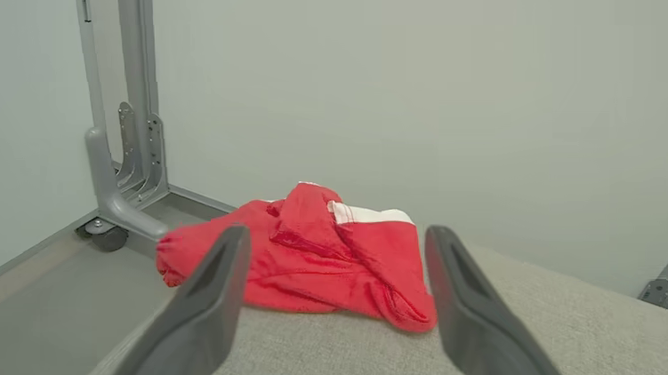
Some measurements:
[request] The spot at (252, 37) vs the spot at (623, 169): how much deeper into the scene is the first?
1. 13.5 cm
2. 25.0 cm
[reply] 1. 13.5 cm
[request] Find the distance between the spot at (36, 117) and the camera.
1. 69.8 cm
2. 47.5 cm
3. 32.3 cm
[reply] 1. 69.8 cm
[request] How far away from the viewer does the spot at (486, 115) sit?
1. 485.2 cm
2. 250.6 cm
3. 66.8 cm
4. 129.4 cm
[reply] 3. 66.8 cm
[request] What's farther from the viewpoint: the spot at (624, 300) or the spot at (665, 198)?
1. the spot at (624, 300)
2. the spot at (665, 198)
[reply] 2. the spot at (665, 198)
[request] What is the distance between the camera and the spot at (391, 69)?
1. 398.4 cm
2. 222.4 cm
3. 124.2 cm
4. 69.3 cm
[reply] 4. 69.3 cm
